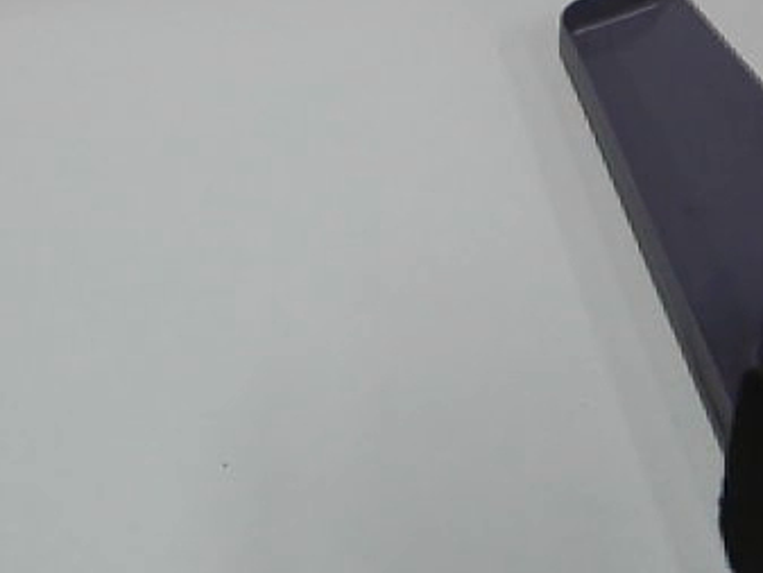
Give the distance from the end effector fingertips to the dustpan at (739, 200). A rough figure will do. 402 millimetres
